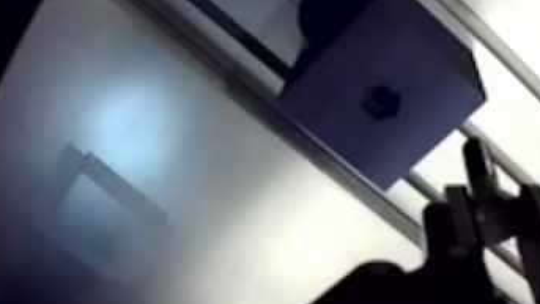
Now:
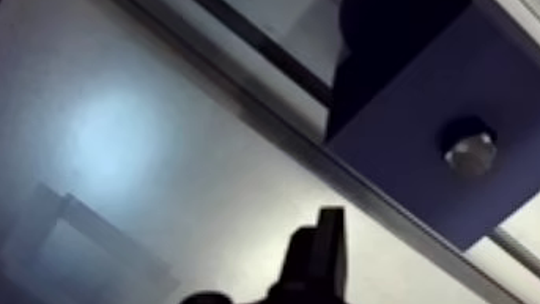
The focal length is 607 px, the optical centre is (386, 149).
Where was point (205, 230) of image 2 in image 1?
[196, 183]
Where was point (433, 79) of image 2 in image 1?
[350, 53]
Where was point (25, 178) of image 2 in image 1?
[56, 140]
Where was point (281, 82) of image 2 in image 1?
[255, 65]
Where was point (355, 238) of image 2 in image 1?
[314, 192]
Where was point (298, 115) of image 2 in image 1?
[269, 91]
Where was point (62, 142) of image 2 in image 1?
[87, 110]
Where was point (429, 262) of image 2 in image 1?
[375, 214]
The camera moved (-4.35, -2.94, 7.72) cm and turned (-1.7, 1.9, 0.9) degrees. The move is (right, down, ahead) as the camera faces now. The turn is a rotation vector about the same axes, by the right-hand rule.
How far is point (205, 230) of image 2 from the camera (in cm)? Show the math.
Match in image 1: (196, 183)
Lens distortion: too large to triangulate
Depth: about 31.0 cm
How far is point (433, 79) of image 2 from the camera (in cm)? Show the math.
Match in image 1: (350, 53)
Lens distortion: small
Without the rotation = (350, 53) rotated by (1.7, -1.9, -0.9) degrees = (328, 35)
Disparity in x = 328 - 433 = -105 px
Pixels from centre = 328 - 386 = -58 px
Depth = (focal length * move right - pixels from centre * move ahead) / disparity = (607 * (-4.35) - (-58) * 7.72) / (-105) = (-2640.45 - (-447.76)) / (-105) = -2192.69 / (-105) = 20.9 cm
